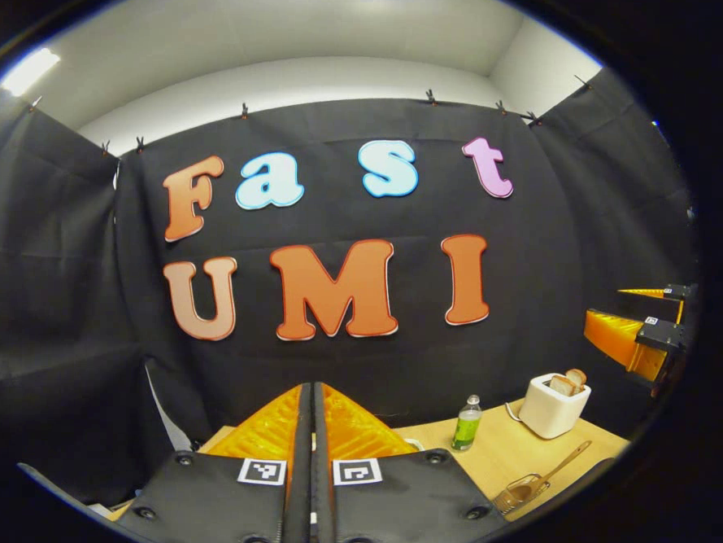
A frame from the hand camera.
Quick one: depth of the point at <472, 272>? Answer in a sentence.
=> It's roughly 0.753 m from the lens.
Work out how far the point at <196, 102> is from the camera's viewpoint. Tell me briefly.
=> Roughly 0.838 m.
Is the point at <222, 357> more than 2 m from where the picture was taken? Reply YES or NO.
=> NO
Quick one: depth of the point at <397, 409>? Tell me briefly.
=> Maybe 0.733 m.
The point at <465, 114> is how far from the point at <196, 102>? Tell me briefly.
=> Around 1.245 m, point to point.
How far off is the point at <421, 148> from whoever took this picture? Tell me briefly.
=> Roughly 0.775 m.
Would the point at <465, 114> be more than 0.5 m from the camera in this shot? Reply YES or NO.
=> YES
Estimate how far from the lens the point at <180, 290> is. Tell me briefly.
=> 0.752 m from the camera.
